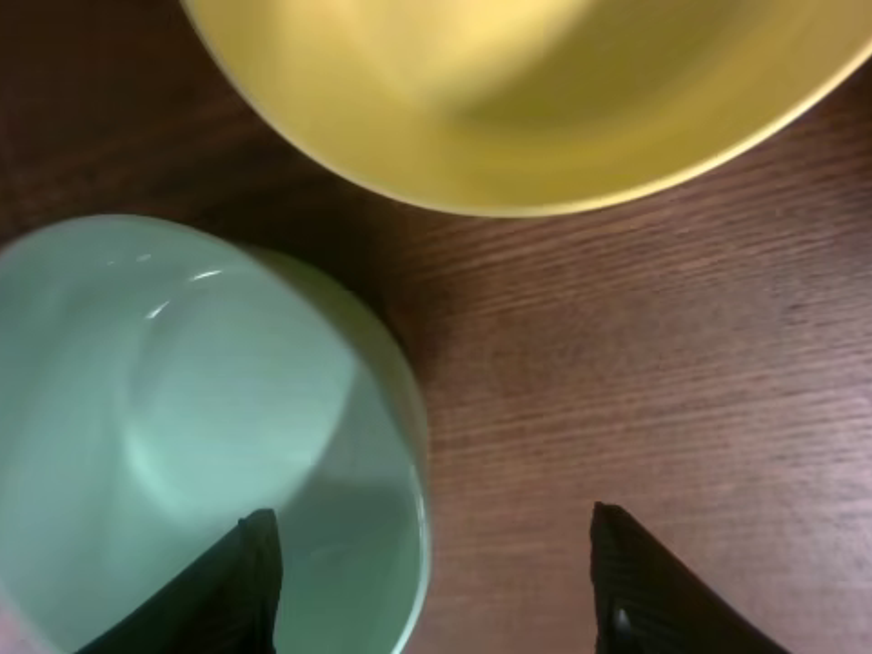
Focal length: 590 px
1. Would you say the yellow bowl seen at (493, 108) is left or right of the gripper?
right
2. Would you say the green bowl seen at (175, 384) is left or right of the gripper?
left
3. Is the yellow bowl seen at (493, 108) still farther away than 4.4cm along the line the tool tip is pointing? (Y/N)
Y
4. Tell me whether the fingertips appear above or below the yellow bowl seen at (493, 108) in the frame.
Below.
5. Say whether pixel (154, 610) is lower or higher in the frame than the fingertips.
Lower.
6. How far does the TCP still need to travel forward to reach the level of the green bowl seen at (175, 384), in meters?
0.071m.
